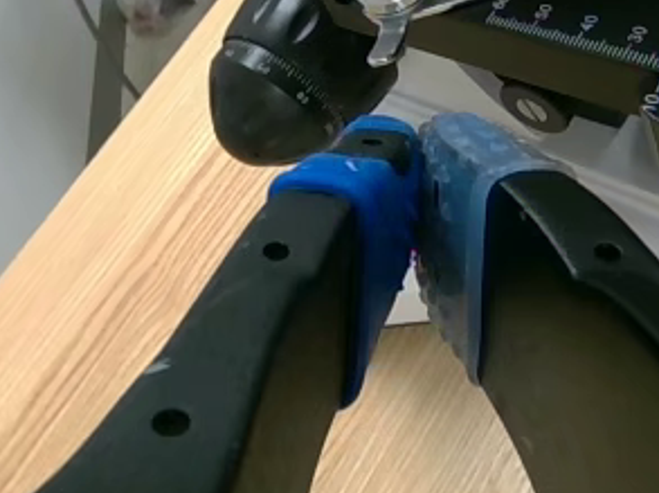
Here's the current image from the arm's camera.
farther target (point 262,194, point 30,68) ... point 30,68
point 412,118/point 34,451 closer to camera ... point 412,118
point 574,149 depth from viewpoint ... 10.9in
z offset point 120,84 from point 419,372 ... 47.1in
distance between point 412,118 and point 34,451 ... 9.5in
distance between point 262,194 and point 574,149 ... 7.4in
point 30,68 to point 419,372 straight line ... 48.2in
